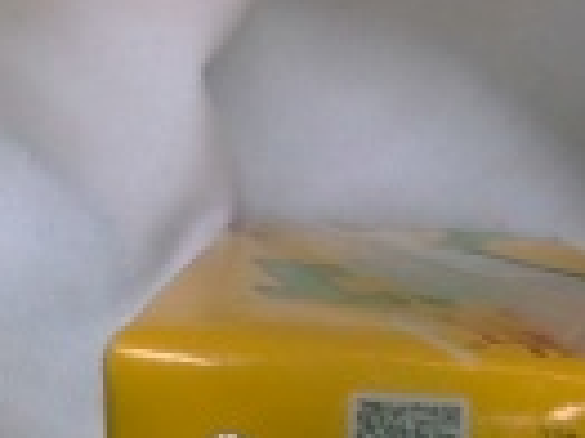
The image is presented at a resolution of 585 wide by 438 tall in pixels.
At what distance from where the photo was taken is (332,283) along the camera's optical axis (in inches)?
3.96

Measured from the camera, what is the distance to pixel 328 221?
0.630 feet

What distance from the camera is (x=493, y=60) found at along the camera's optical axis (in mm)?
190

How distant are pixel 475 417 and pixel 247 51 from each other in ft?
0.41

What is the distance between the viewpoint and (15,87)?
0.18 metres

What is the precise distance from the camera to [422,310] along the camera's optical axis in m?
0.09

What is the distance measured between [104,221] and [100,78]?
26 millimetres

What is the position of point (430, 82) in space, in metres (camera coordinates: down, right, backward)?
(-0.026, 0.027, -0.191)

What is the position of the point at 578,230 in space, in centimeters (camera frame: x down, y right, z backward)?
(0.2, 5.5, -18.8)

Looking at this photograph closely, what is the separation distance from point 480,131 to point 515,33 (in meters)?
0.02

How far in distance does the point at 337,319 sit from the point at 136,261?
4.22 inches

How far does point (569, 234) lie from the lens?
18.8 cm

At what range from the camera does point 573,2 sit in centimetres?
18.9

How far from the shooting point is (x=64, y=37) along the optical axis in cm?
17.4

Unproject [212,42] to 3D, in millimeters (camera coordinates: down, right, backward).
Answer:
(-31, -14, -173)

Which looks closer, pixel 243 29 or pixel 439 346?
pixel 439 346

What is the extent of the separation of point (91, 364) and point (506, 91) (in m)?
0.10

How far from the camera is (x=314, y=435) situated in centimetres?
8.0

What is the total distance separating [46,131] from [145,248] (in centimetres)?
2.7
